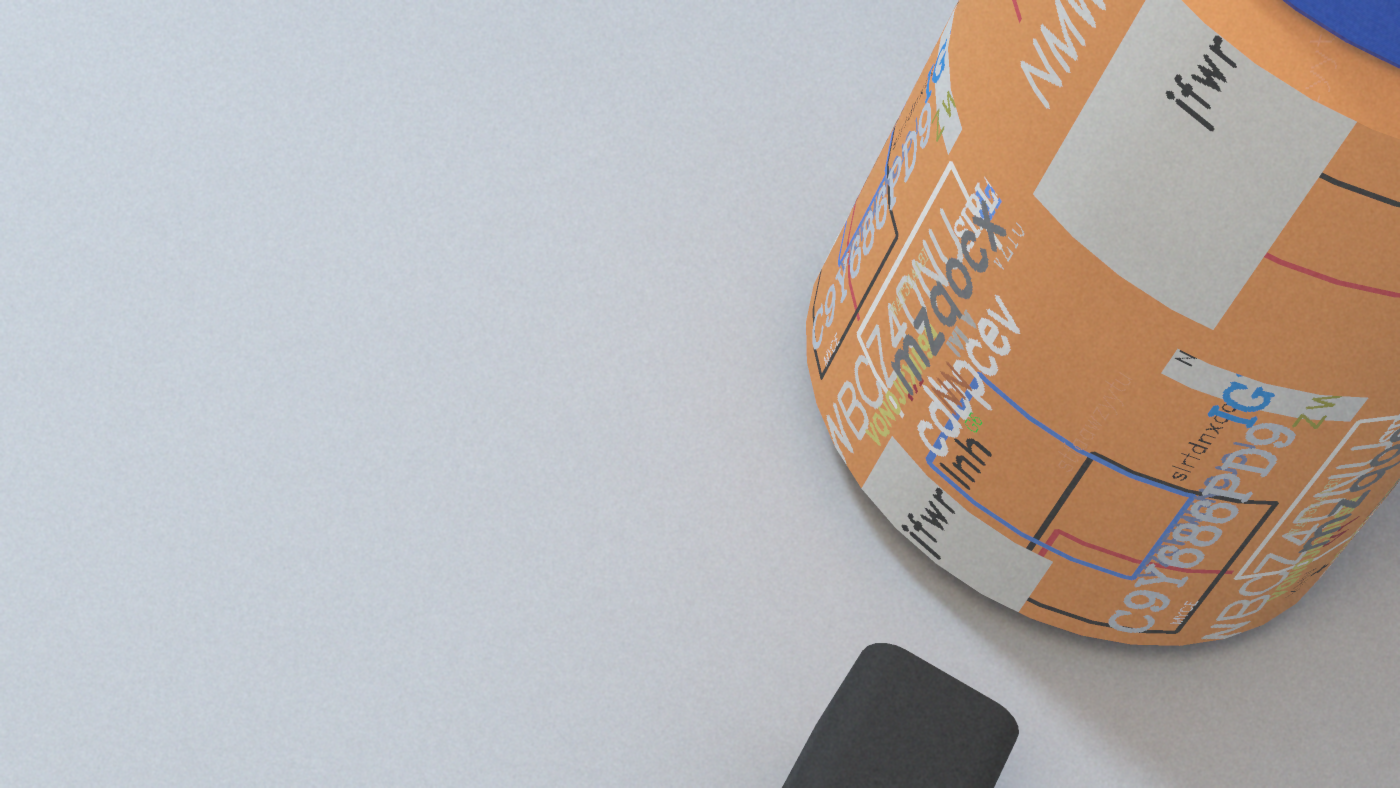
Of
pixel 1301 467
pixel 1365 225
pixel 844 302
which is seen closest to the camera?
pixel 1365 225

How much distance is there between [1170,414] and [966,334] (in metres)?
0.029

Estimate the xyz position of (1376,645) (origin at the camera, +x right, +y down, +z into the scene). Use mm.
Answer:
(100, 37, 426)

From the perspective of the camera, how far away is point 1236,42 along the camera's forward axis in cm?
32.7

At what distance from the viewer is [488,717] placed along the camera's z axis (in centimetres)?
37.2

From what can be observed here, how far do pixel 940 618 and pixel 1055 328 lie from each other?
0.185 feet

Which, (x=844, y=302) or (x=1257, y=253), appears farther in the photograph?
(x=844, y=302)

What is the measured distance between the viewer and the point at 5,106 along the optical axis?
410 mm

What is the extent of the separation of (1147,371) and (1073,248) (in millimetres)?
19

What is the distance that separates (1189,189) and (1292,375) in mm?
31

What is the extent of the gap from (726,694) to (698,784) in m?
0.015

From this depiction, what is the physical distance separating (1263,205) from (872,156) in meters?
0.126

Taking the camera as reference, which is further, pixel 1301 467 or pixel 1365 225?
pixel 1301 467

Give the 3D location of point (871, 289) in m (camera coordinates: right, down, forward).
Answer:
(0.024, -0.014, 0.396)

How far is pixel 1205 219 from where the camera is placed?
343mm

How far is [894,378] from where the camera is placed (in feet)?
1.290

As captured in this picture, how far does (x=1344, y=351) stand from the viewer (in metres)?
0.354

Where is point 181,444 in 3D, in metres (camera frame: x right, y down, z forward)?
(-0.069, 0.007, 0.384)

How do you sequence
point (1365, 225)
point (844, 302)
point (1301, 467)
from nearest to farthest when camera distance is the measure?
point (1365, 225)
point (1301, 467)
point (844, 302)

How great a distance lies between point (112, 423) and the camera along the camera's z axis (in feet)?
1.255

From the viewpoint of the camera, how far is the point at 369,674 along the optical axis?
1.216ft

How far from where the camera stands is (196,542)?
1.230 ft
